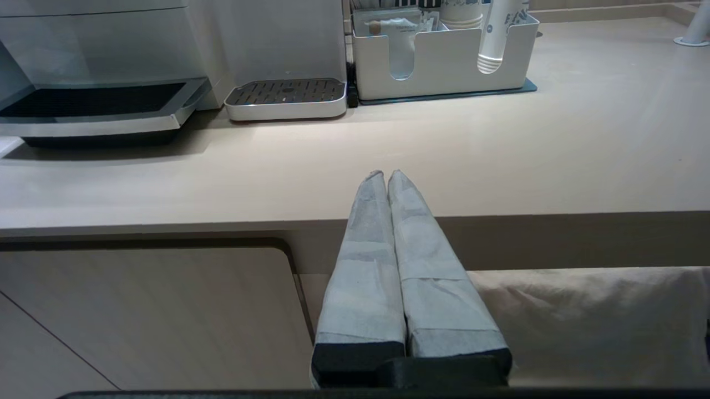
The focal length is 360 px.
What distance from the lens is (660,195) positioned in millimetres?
384

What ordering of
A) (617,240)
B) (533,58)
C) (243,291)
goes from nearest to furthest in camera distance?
(617,240)
(243,291)
(533,58)

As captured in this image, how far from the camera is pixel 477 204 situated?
0.389 metres

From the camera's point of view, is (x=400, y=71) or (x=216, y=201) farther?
(x=400, y=71)

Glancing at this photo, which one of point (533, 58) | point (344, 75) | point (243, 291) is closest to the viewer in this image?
point (243, 291)

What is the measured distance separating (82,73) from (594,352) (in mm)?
1015

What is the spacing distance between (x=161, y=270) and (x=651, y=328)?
83.2 cm

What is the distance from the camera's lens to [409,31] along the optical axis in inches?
20.86

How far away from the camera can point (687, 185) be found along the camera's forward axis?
39.4 centimetres

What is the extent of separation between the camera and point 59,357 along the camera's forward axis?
24.04 inches

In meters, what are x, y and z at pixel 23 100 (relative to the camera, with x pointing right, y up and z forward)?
(-0.489, 0.155, 0.533)

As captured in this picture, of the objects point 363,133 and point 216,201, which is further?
point 363,133

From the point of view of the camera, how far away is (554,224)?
1.249 feet

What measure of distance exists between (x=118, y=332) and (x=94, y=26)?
1.463 ft

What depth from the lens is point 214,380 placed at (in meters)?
0.652

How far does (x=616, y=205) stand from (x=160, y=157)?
1.843 feet

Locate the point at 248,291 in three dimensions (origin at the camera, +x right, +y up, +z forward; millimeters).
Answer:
(-136, -110, 463)

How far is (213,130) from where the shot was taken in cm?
55.1

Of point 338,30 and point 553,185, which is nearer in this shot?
point 553,185

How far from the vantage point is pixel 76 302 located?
1.637 ft

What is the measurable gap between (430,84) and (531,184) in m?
0.248

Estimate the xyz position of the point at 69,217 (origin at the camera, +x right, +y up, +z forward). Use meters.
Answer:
(-0.329, -0.014, 0.415)

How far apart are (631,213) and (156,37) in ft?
2.092
